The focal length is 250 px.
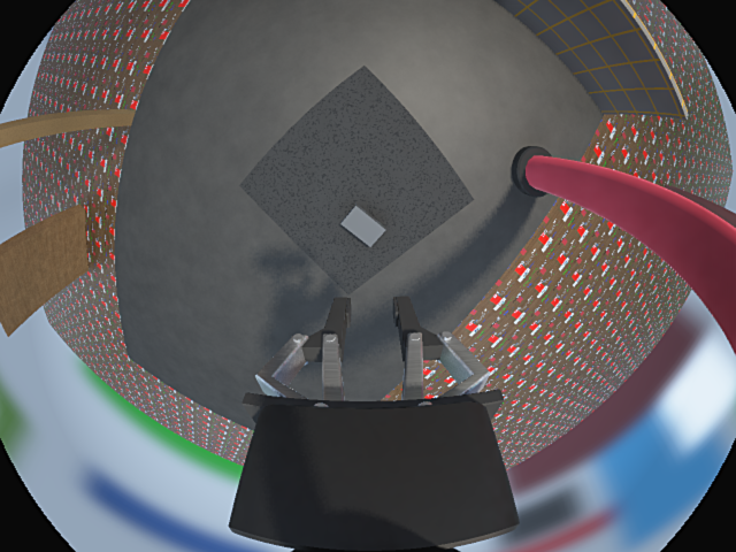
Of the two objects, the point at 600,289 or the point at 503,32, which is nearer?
the point at 503,32

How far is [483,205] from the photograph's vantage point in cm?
38.0

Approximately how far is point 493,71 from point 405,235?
327 millimetres

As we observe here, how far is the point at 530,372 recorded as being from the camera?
1.699 meters

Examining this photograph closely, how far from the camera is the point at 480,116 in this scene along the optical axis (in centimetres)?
31.2

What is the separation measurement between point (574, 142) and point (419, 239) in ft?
1.228

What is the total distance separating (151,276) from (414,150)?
636 mm

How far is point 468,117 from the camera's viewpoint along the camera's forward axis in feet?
1.031

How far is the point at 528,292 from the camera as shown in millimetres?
1338

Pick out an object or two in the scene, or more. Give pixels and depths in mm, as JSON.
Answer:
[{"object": "block", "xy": [363, 225], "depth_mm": 380}]

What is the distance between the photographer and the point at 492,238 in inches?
15.99

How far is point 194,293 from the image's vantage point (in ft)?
1.527

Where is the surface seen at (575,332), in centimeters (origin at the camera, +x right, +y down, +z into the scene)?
(170.4, 46.7, 151.9)

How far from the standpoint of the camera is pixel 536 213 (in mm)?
380

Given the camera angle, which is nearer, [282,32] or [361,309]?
[282,32]

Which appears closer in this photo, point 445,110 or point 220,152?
point 445,110

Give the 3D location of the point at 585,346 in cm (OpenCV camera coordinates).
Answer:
(199.5, 64.7, 160.9)

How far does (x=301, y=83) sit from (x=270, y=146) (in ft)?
0.371
